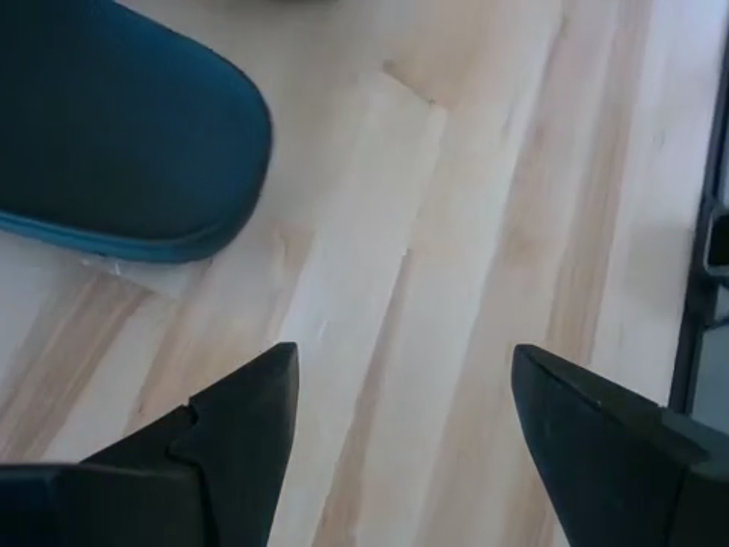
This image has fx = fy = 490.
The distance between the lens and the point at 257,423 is 3.0 in.
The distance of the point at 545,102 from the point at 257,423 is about 10.6 in.
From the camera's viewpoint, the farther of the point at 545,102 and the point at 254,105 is the point at 545,102.
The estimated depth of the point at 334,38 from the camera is 9.6 in.
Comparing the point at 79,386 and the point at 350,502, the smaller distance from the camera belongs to the point at 79,386.
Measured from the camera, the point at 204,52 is 7.1 in away.
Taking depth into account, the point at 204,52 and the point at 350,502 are 7.4 in apart.
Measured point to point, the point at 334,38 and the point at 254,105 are 3.3 in apart.
